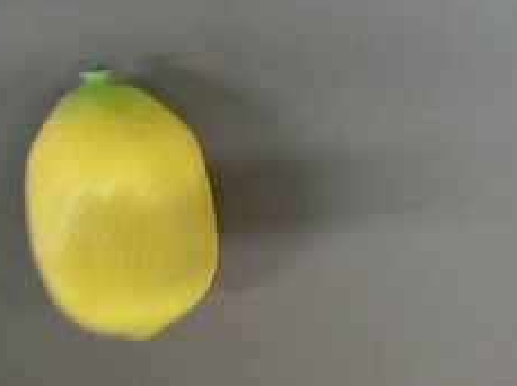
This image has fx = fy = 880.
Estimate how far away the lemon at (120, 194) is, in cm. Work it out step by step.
Real size ~ 8.5 cm
Opposite edges: (120, 82), (120, 335)
Apparent size = 335 - 82 = 253 px
Depth = focal length * real size / apparent size = 880 * 8.5 / 253 = 29.6 cm
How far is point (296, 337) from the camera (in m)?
0.346
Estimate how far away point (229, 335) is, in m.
0.346
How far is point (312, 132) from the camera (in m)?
0.325
